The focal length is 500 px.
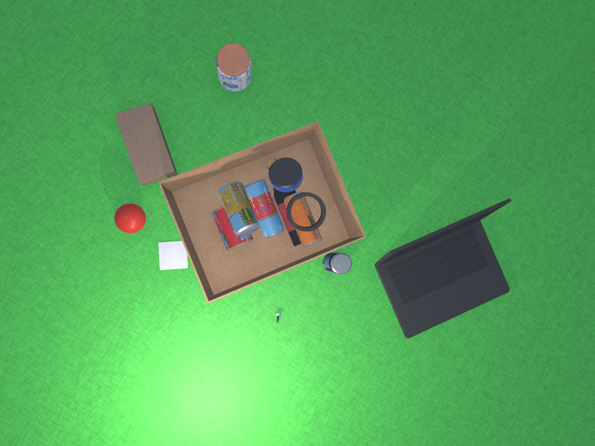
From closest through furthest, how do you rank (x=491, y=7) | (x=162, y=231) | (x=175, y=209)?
(x=175, y=209) < (x=162, y=231) < (x=491, y=7)

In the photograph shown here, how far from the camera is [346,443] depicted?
1.322 meters

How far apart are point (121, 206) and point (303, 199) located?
1.494 feet

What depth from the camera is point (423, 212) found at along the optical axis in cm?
137.9

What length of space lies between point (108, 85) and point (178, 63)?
19.3cm

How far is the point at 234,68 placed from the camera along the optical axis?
1224mm

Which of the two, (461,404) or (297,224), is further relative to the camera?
(461,404)

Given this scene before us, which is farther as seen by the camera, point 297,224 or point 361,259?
point 361,259

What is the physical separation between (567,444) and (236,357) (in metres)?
0.943

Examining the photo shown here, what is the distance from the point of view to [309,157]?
135.4 centimetres

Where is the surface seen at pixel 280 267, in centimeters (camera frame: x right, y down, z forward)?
(-4.6, 11.7, 132.9)

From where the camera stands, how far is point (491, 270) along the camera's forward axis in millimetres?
1376

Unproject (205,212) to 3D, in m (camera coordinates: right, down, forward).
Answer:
(-0.242, -0.028, 1.318)

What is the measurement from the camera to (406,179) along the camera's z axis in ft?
4.527

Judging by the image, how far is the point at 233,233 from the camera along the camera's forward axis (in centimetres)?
124.9

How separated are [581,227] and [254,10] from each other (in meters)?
1.100

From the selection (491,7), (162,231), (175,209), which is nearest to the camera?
(175,209)

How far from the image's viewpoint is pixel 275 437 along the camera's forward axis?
130.5cm

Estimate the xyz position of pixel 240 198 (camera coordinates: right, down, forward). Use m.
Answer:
(-0.136, -0.060, 1.198)

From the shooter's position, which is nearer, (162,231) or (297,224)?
(297,224)

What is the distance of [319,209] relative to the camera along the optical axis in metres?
1.348

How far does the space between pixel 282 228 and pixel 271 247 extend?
16.4 cm

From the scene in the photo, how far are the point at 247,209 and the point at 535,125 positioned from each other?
866mm
